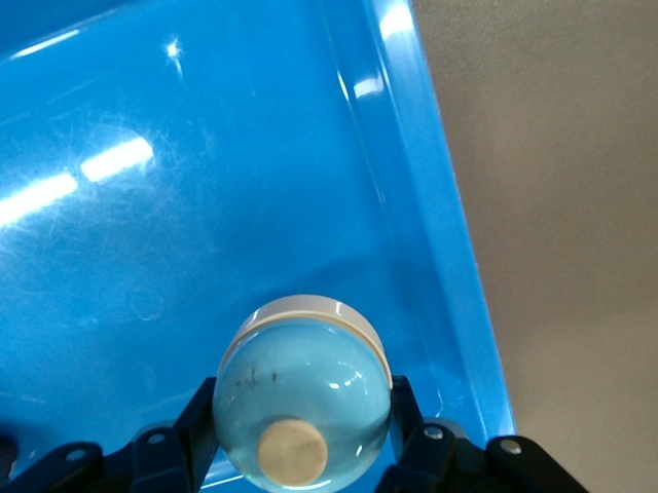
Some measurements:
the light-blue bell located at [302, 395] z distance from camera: 11.3cm.
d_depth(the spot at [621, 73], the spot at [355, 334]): 2.6cm.
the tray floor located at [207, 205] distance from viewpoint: 16.7cm.
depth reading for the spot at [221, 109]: 15.5cm.
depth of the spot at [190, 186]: 16.4cm.
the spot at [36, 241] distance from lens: 17.0cm.
